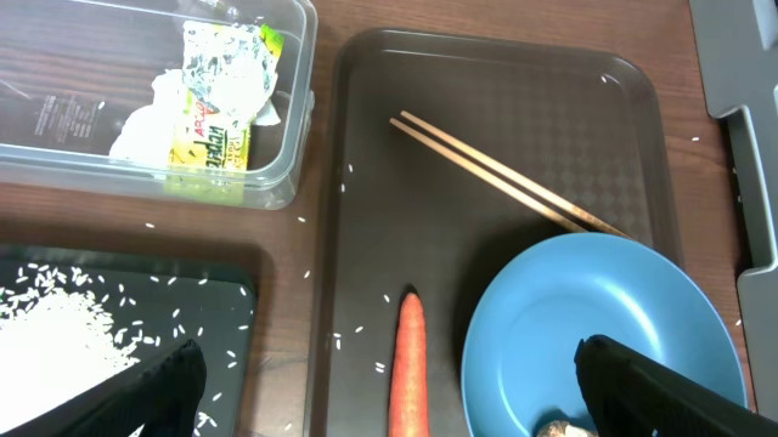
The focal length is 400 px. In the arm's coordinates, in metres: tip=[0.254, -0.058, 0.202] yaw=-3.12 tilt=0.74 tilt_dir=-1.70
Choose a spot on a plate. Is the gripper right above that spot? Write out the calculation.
Plate: at (587, 285)
Spot straight below the gripper: (352, 338)
Error right in the picture ~ 0.185 m
Error up in the picture ~ 0.041 m
Picture right, in the arm's axes = (cos(yaw), sin(yaw)) = (cos(-3.12), sin(-3.12)) = (-1.000, -0.022)
Picture up, in the arm's axes = (-sin(yaw), cos(yaw)) = (0.022, -1.000)
Move = error right * picture right + error up * picture up = 0.185 * (-1.000, -0.022) + 0.041 * (0.022, -1.000) = (-0.184, -0.045) m
New position = tip + move = (0.254, -0.058) + (-0.184, -0.045) = (0.070, -0.103) m
Distance to move = sqrt((-0.184)**2 + (-0.045)**2) = 0.189 m
Lined up (within 0.02 m)? 0.189 >= 0.02, so no
